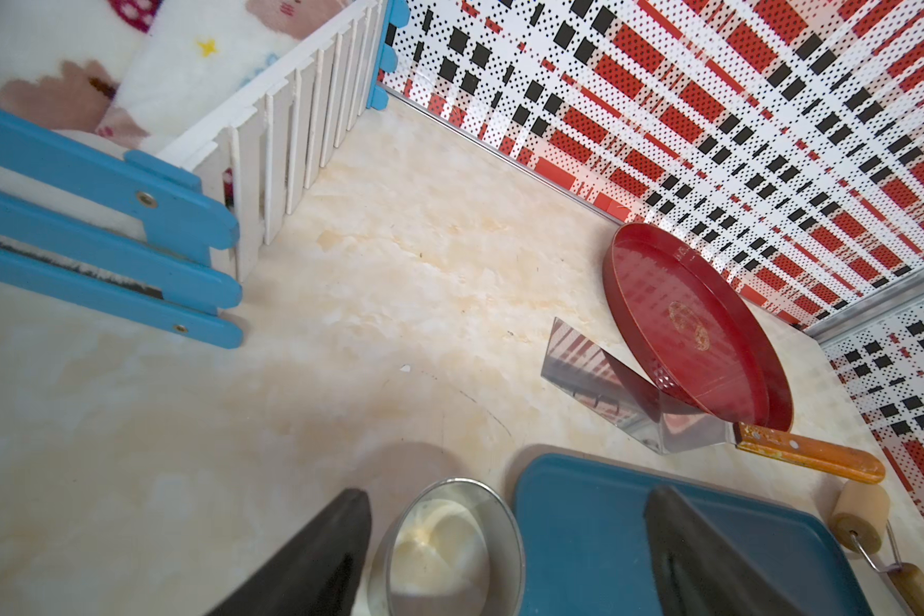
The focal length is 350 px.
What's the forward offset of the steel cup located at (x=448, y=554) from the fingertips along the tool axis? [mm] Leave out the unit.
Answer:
51
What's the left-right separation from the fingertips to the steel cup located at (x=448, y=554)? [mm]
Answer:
30 to the left
